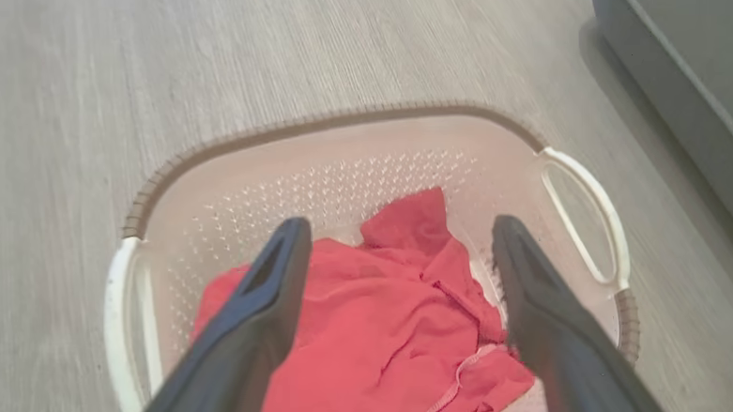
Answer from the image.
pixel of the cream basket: (344, 169)
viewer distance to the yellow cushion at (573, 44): not in view
